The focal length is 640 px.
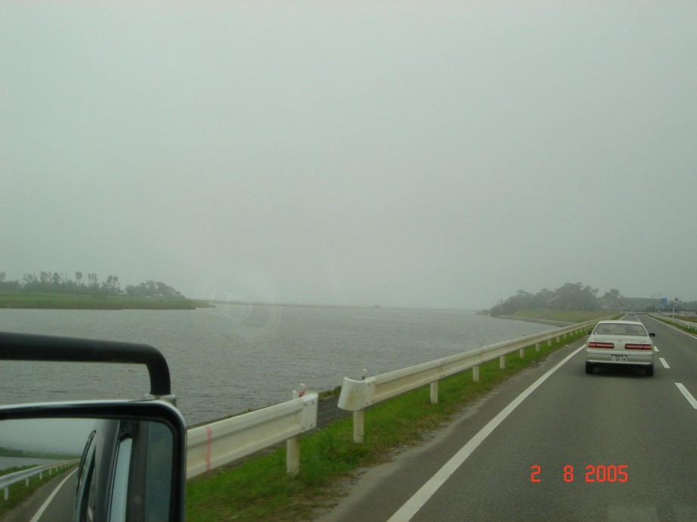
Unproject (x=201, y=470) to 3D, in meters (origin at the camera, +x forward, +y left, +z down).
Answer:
(4.72, 1.09, 1.55)

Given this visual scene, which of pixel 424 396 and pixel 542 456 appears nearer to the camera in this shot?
pixel 542 456

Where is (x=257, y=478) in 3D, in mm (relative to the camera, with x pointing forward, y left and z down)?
(6711, 948, 2281)

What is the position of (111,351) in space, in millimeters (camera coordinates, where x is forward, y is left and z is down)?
(1861, 688, 263)

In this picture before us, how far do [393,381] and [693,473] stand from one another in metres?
3.88

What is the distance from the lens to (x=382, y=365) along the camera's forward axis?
29.5m

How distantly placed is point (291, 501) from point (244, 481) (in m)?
0.82

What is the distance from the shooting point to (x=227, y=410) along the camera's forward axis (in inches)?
684

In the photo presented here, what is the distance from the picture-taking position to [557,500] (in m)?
6.13

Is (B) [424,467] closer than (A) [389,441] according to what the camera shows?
Yes

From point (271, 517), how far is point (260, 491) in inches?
26.9

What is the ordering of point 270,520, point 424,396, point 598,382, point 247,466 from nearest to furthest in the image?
point 270,520
point 247,466
point 424,396
point 598,382

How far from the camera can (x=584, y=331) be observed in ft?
137

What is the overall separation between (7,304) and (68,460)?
557 inches

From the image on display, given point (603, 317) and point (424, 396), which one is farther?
point (603, 317)

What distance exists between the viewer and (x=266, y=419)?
5824 mm

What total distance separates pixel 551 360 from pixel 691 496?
53.9ft

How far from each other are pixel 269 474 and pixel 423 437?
300 cm

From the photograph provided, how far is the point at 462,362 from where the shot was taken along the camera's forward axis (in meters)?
13.3

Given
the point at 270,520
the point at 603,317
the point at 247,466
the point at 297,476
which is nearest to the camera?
the point at 270,520

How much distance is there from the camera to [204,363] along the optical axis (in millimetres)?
29844

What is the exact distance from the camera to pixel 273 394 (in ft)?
67.9

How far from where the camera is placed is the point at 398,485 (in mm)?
6609
